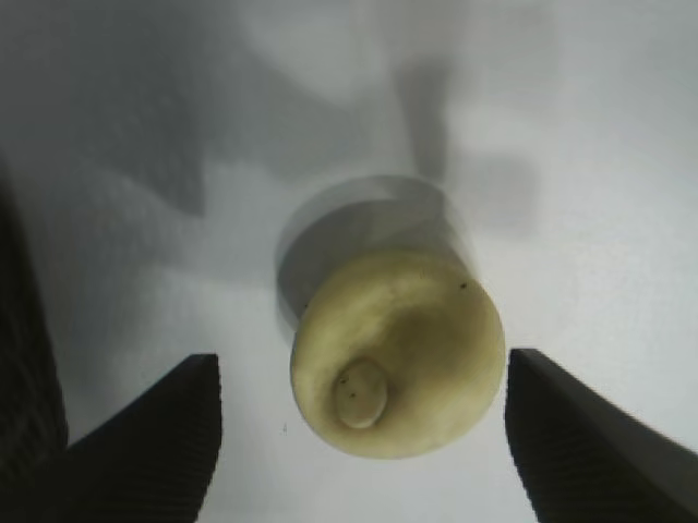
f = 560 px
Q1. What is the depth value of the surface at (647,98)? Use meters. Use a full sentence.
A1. The surface at (647,98) has a depth from the camera of 0.156 meters.

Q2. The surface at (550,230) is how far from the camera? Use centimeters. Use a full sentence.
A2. The surface at (550,230) appears at a camera distance of 16.9 centimeters.

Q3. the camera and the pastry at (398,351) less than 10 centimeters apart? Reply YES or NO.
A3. NO.

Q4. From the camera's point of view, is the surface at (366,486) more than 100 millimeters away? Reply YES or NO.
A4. YES.

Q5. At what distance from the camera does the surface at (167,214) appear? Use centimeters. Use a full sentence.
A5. Along the camera's viewing axis, the surface at (167,214) is 17.8 centimeters out.

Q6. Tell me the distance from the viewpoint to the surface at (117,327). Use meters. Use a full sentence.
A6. In this image, the depth of the surface at (117,327) is roughly 0.192 meters.

